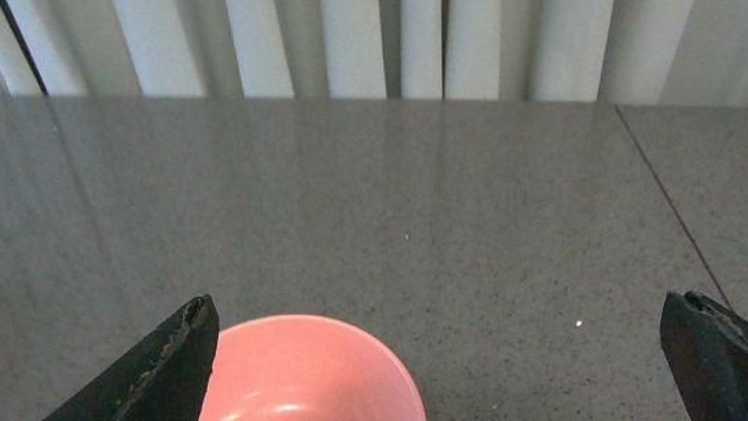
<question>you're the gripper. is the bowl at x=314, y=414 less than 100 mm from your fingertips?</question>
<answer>no</answer>
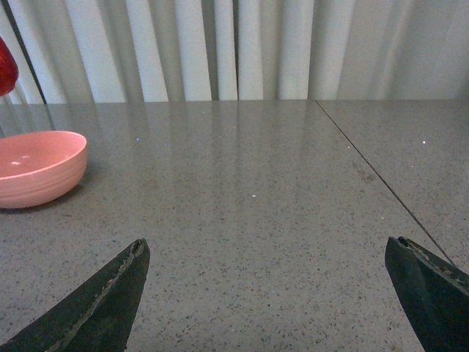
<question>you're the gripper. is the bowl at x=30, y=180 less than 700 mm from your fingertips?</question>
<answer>yes</answer>
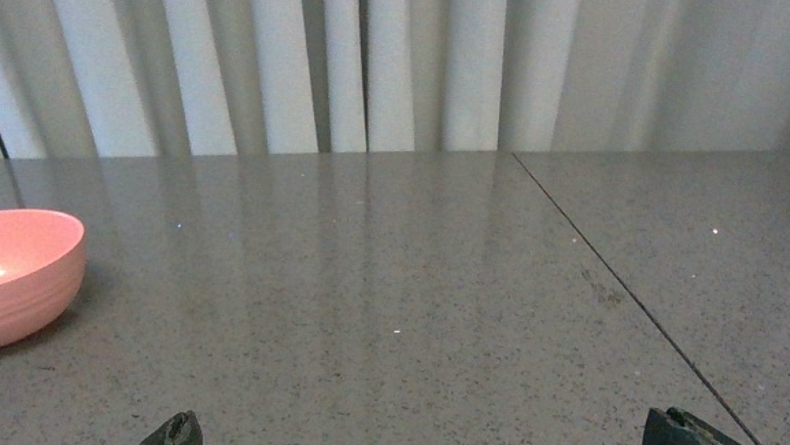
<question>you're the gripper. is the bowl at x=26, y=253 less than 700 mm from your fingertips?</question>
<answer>yes</answer>
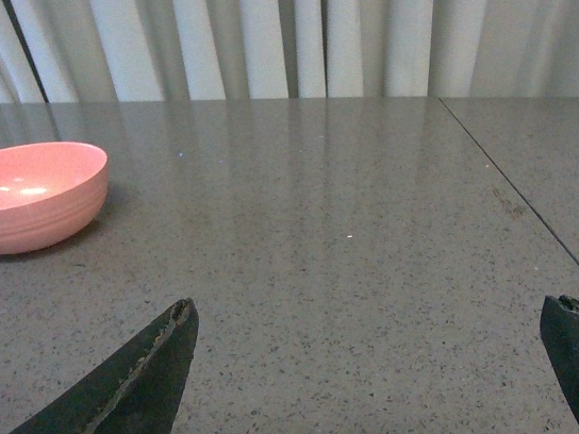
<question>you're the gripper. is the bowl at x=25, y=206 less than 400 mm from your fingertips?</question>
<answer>yes</answer>
